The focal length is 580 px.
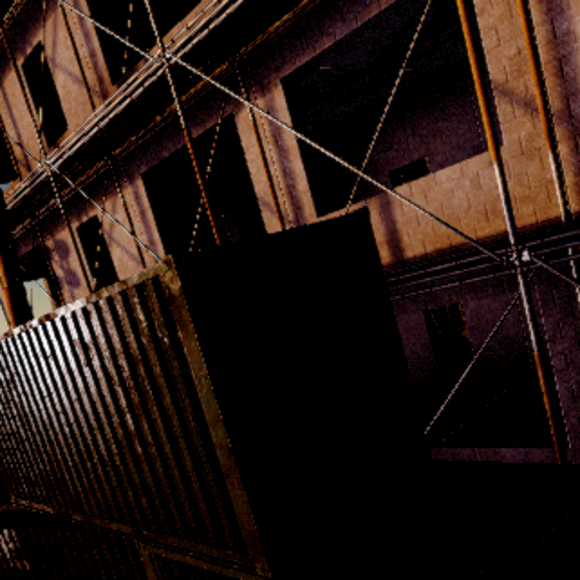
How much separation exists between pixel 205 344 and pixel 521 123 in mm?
5424

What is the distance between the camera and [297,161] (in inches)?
393

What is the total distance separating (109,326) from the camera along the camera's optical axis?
16.8 ft

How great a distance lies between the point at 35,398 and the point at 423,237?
5803mm

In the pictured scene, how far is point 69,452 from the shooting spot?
637 cm

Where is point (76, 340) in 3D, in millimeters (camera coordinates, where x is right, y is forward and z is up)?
(-2148, 5529, -505)

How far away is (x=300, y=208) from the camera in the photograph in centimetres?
1012

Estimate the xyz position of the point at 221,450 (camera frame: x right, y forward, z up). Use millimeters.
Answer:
(-546, 4352, -1263)

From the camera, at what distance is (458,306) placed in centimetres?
2186

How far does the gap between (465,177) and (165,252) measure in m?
6.42

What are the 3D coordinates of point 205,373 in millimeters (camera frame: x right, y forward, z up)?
(-655, 4272, -636)

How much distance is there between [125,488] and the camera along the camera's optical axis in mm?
5680

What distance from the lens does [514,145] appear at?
8032mm

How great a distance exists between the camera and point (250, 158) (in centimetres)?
1057

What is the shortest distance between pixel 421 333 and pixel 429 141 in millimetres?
5285

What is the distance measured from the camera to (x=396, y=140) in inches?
699

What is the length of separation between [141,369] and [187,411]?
0.59 metres

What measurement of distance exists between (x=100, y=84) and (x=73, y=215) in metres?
3.30
